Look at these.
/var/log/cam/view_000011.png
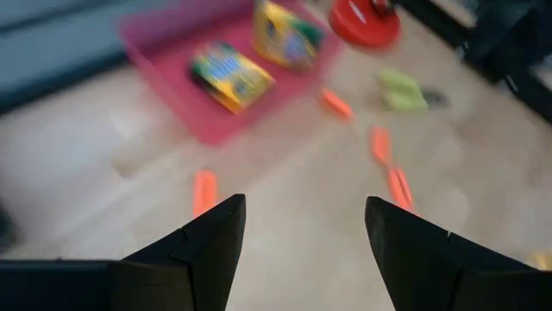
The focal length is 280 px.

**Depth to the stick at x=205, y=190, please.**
About 0.325 m.

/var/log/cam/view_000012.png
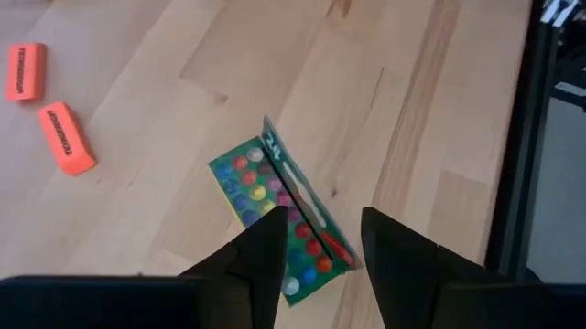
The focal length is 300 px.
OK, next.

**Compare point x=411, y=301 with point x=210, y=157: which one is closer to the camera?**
Point x=411, y=301.

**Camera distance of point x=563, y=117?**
About 0.268 m.

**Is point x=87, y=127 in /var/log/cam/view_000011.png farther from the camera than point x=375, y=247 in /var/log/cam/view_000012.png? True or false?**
True.

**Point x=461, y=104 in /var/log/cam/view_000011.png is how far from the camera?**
About 0.521 m.

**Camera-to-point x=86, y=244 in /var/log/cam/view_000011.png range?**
About 0.279 m.

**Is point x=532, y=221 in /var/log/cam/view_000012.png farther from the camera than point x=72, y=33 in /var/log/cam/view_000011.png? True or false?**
False.

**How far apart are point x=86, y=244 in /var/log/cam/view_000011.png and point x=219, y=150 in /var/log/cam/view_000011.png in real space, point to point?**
About 0.173 m.

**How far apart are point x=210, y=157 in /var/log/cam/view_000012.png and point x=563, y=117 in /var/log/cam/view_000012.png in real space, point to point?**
About 0.317 m.

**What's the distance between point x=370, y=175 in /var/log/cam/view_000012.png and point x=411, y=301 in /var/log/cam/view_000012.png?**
About 0.177 m.

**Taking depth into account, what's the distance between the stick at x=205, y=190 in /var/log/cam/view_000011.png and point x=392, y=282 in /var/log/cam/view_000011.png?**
About 0.268 m.

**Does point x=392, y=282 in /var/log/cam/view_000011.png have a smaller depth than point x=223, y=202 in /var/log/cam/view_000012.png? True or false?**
True.

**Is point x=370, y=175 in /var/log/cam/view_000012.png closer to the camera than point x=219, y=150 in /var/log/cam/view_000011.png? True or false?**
True.

